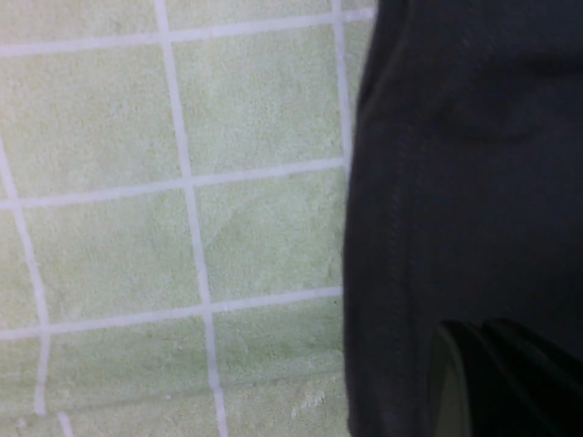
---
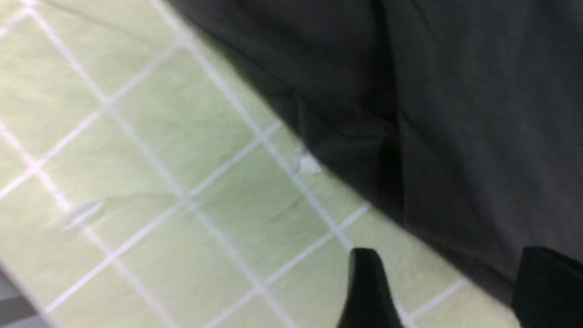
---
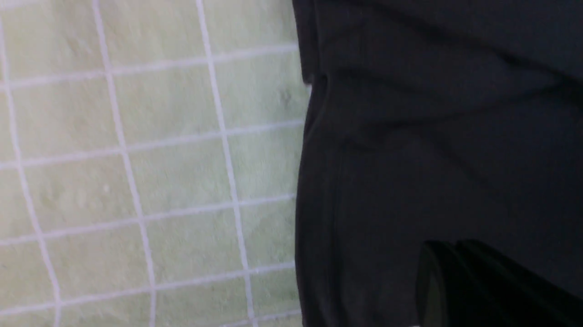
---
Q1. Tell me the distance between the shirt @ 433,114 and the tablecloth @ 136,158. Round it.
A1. Around 15 cm.

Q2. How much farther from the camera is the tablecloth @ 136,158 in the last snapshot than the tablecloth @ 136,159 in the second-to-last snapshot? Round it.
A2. 4 cm.

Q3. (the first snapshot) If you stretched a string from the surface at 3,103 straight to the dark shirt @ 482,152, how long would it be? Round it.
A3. Around 14 cm.

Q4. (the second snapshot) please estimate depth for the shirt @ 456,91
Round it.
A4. Around 16 cm.

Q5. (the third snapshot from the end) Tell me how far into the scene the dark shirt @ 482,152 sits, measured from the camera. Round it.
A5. Around 17 cm.

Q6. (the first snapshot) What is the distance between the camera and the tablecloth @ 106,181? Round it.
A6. Around 16 cm.

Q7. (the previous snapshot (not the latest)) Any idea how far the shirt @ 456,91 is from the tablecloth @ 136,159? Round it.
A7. Around 13 cm.

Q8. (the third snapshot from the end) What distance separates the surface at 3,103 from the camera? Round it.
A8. Around 15 cm.

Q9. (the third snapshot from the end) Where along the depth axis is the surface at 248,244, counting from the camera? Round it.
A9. Around 17 cm.

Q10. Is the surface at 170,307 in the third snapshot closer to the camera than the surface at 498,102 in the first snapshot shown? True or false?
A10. False.

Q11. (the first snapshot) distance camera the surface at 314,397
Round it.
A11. Around 18 cm.

